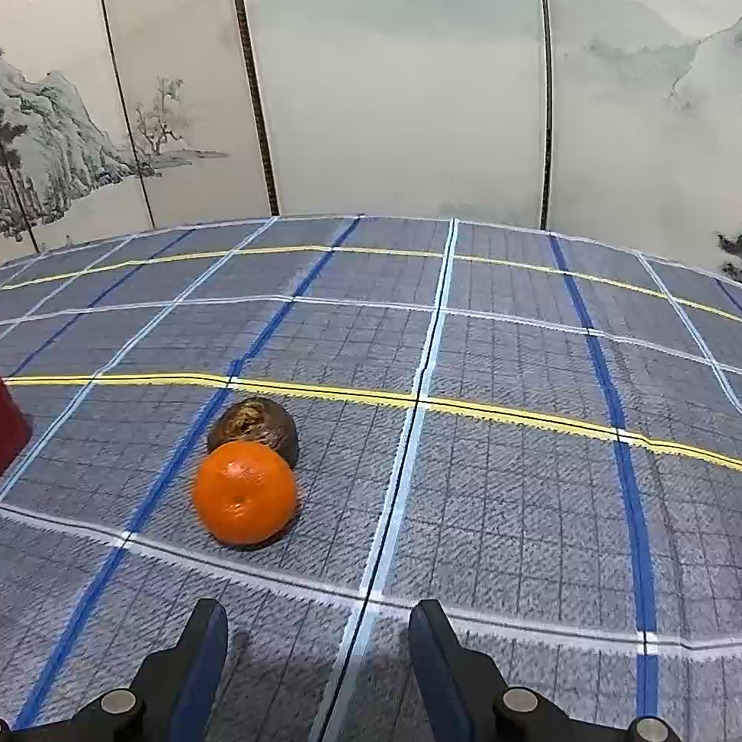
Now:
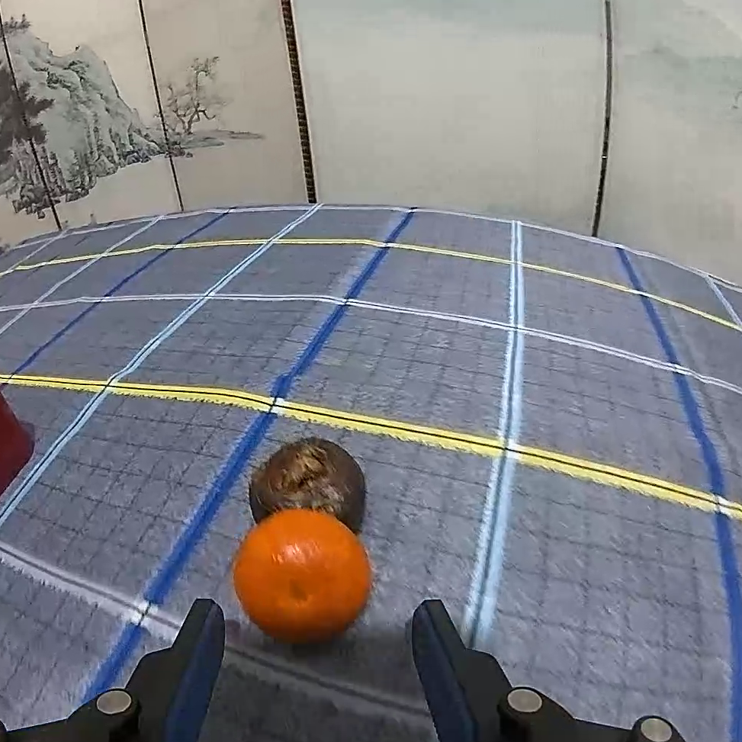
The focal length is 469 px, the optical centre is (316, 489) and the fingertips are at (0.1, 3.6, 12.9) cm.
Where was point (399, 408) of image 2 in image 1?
[331, 376]
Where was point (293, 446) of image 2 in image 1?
[239, 403]
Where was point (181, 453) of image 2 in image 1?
[154, 423]
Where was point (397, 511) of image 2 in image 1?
[325, 451]
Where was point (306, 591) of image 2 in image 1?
[244, 497]
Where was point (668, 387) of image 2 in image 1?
[580, 347]
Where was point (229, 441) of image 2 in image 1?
[193, 412]
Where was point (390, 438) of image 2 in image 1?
[321, 399]
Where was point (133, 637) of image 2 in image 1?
[117, 556]
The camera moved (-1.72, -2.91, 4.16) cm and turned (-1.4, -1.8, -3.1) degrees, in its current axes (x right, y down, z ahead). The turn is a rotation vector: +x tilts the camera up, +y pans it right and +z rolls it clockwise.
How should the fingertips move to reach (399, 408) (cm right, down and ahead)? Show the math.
Match in image 1: (331, 376)
Lens distortion: small
Without the rotation = (331, 376) rotated by (1.4, 1.8, 3.1) degrees = (352, 365)
Disparity in x = 352 − 399 = -47 px
Pixels from centre = 352 − 316 = 36 px
Depth = (focal length × move right − pixels from centre × move ahead) ÷ disparity = (469 × (-1.72) − 36 × 4.16) ÷ (-47) = (-806.68 − 149.76) ÷ (-47) = -956.44 ÷ (-47) = 20.3 cm
Right of the camera = (x − centre x) × depth ÷ focal length = (399 − 316) × 20.3 ÷ 469 = 3.6 cm
Down from the camera = (y − centre y) × depth ÷ focal length = (408 − 489) × 20.3 ÷ 469 = -3.5 cm
From the fingertips = (right, down, depth) − fingertips = (3.6, -3.5, 20.3) − (0.1, 3.6, 12.9) = (3.5, -7.1, 7.4) cm
Would closing now pinch that exact spot? no
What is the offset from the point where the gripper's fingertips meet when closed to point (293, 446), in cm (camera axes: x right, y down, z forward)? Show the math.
Match in image 1: (239, 403)
Lens distortion: small
Without the rotation = (239, 403) rotated by (1.4, 1.8, 3.1) degrees = (259, 388)
Disparity in y = 388 − 446 = -58 px
Pixels from centre = 388 − 489 = -101 px
Depth = (focal length × move down − pixels from centre × move ahead) ÷ disparity = (469 × (-2.91) − (-101) × 4.16) ÷ (-58) = (-1364.79 − (-420.16)) ÷ (-58) = -944.63 ÷ (-58) = 16.3 cm
Right of the camera = (x − centre x) × depth ÷ focal length = (293 − 316) × 16.3 ÷ 469 = -0.8 cm
Down from the camera = (y − centre y) × depth ÷ focal length = (446 − 489) × 16.3 ÷ 469 = -1.5 cm
From the fingertips = (right, down, depth) − fingertips = (-0.8, -1.5, 16.3) − (0.1, 3.6, 12.9) = (-0.9, -5.1, 3.4) cm
Would closing now pinch that exact spot? no
